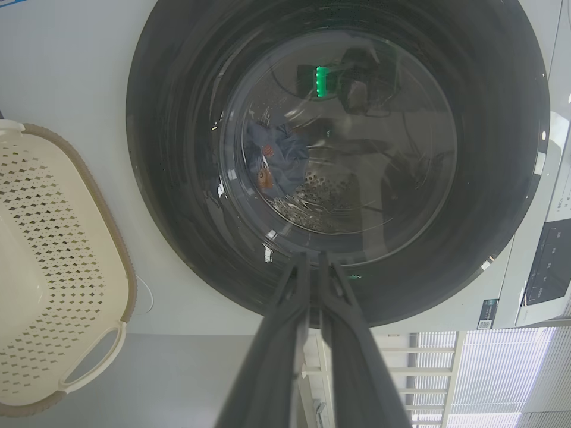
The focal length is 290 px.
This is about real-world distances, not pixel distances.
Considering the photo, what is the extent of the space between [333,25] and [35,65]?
39.9 centimetres

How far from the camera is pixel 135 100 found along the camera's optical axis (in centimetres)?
38.8

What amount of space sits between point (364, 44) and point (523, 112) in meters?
0.196

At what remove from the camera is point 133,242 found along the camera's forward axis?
0.496 meters

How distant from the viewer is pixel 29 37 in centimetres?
40.7

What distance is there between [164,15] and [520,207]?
1.548ft

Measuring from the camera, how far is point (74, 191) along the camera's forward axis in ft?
1.487

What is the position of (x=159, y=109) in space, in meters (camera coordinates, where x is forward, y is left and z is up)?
(0.385, 0.155, 0.130)

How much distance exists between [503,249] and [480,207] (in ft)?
0.258

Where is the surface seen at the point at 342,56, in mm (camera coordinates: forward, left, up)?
(361, -71, 197)

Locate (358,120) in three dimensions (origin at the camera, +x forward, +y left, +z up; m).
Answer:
(0.386, -0.098, 0.126)

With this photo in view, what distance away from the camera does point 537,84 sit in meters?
0.270

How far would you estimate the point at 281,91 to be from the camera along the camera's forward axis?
1.315 feet

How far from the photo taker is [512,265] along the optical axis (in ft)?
1.319

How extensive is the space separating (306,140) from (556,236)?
1.326 feet

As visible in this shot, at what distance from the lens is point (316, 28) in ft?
1.138

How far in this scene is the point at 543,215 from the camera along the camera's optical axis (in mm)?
370

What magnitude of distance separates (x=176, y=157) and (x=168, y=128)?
36 millimetres
